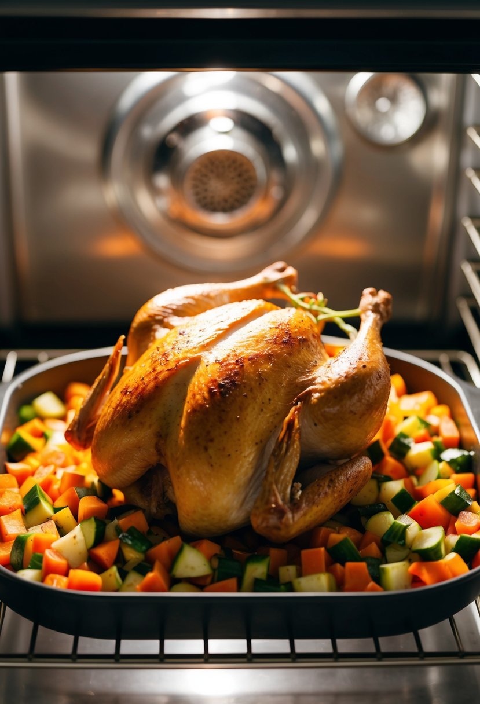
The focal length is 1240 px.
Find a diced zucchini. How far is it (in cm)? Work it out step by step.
Pixel: (315, 583)
Opposite edges: (291, 584), (336, 582)
Size in the image = √((336 - 291)² + (584 - 582)²) = 45 px
Physical size ≈ 3.1 cm
Distance = focal length × physical size / size in the image = 1240 × 3.1 / 45 = 85.4 cm
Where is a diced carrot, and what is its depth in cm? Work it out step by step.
Pixel: (439, 569)
Opposite edges: (410, 573), (466, 564)
Size in the image = √((466 - 410)² + (573 - 564)²) = 57 px
Physical size ≈ 4.1 cm
Distance = focal length × physical size / size in the image = 1240 × 4.1 / 57 = 89.2 cm
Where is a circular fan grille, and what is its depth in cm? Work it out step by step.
Pixel: (221, 182)
Opposite edges: (185, 189), (256, 175)
Size in the image = √((256 - 185)² + (189 - 175)²) = 72 px
Physical size ≈ 6.5 cm
Distance = focal length × physical size / size in the image = 1240 × 6.5 / 72 = 111.9 cm
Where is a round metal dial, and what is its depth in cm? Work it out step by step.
Pixel: (385, 106)
Opposite edges: (346, 91), (423, 121)
Size in the image = √((423 - 346)² + (121 - 91)²) = 83 px
Physical size ≈ 7.4 cm
Distance = focal length × physical size / size in the image = 1240 × 7.4 / 83 = 110.6 cm
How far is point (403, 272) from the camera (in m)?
1.21
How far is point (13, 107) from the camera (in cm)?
111.7
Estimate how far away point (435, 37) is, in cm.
81.7
